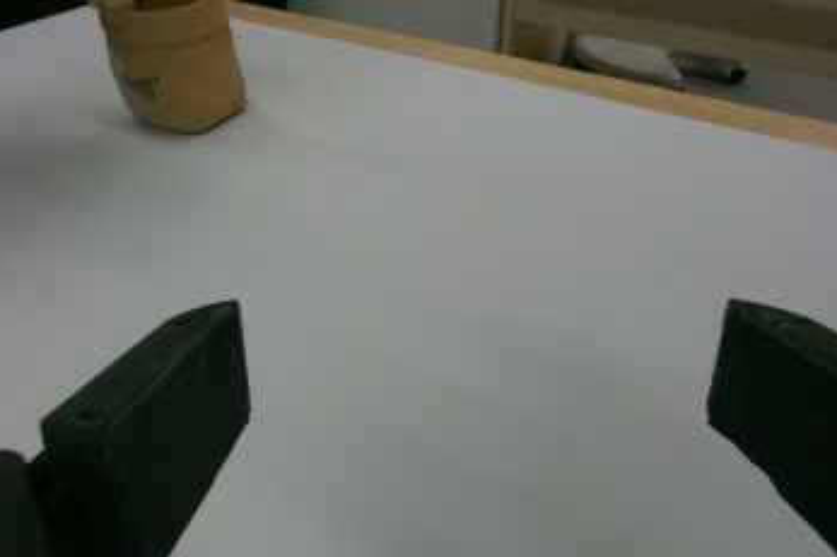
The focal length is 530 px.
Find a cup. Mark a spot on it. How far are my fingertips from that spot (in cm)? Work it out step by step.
Where the fingertips would meet: pixel (472, 319), depth ≈ 11.2 cm
Cup: pixel (172, 66), depth ≈ 31.8 cm
Ahead = object depth - fingertip depth = 31.8 - 11.2 = 20.6 cm
Right of the fingertips ≈ -16.6 cm
Down from the fingertips ≈ -14.2 cm
Straight-line distance = sqrt(ahead^2 + right^2 + down^2) = sqrt(20.6^2 + (-16.6)^2 + (-14.2)^2) = 30.0 cm
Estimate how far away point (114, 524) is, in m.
0.061
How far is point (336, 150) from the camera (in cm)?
33.5
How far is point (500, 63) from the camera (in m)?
0.484
